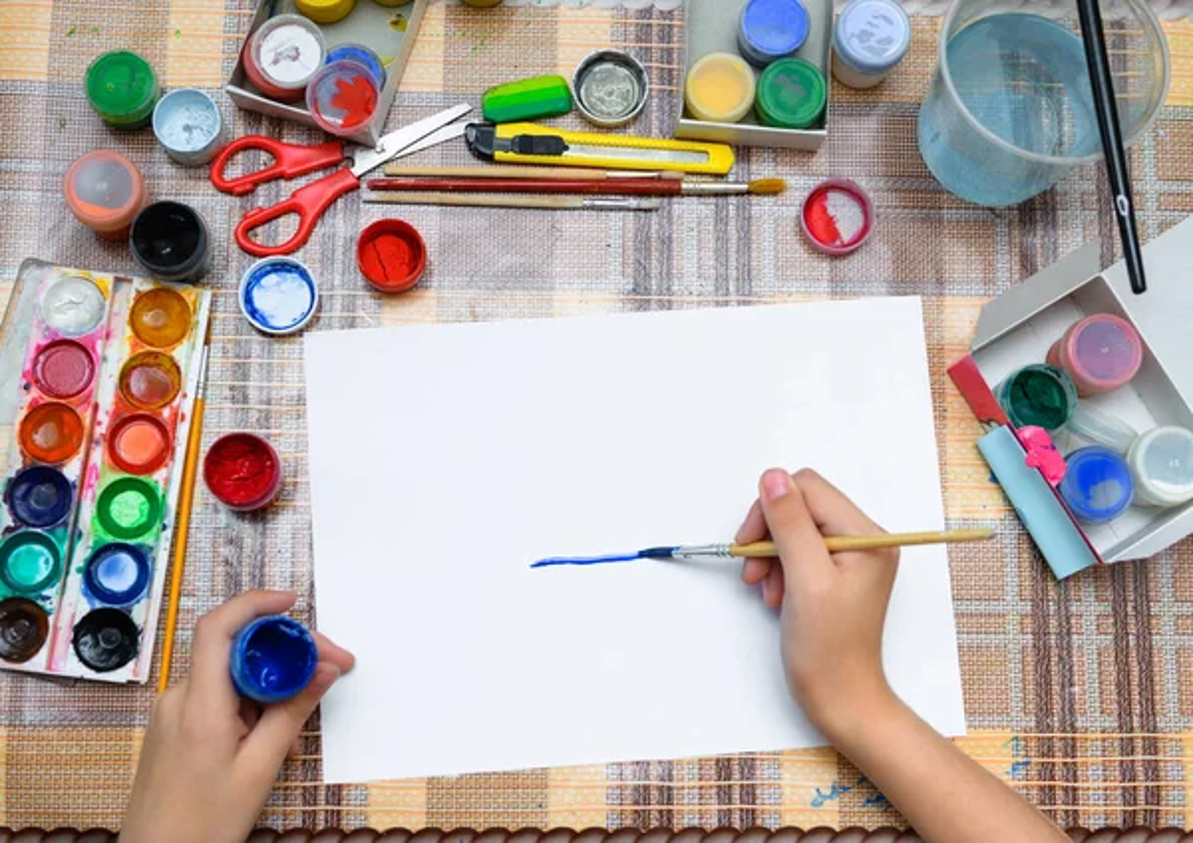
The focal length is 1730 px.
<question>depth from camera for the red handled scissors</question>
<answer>Somewhere near 81.4 cm.</answer>
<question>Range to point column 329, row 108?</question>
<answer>Depth: 80.7 cm.</answer>
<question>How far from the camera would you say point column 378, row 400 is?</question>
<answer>Its depth is about 80.6 cm.</answer>
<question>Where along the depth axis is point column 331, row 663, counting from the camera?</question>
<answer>Its depth is about 77.2 cm.</answer>
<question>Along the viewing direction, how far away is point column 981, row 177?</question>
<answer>Approximately 80.1 cm.</answer>
